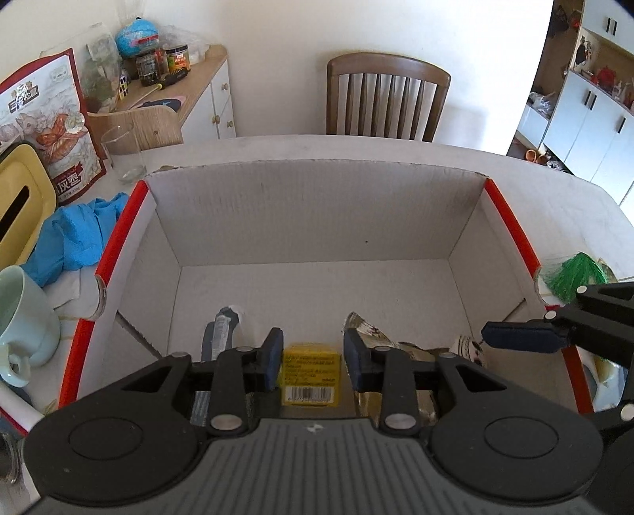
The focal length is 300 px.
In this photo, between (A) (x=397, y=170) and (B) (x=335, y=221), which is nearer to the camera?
(A) (x=397, y=170)

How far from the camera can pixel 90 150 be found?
334mm

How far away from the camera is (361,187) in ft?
0.730

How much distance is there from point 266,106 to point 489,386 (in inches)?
44.64

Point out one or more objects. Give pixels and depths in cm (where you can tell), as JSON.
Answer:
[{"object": "pale green mug", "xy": [24, 317]}, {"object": "blue cloth", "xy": [75, 237], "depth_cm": 25.2}, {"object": "grey-and-white packet", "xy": [220, 337], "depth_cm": 16.6}, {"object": "cardboard box", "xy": [317, 206], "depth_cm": 23.5}, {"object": "small yellow carton", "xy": [310, 378]}]

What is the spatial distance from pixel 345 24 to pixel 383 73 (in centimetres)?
22.2

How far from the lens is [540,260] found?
307 mm

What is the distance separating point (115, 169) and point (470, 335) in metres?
0.485

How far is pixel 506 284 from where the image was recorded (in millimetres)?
191

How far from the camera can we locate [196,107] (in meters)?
0.520

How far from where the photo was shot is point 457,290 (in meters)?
0.270

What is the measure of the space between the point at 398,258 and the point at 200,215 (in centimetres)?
19.0

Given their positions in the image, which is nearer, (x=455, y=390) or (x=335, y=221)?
(x=455, y=390)

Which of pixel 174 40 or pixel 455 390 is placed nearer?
pixel 455 390

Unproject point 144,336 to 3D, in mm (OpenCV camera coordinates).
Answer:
(-123, 53, 186)

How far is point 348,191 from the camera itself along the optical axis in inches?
8.84

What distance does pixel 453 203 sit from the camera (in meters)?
0.232

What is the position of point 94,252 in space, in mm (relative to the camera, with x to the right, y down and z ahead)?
(-243, -13, 263)
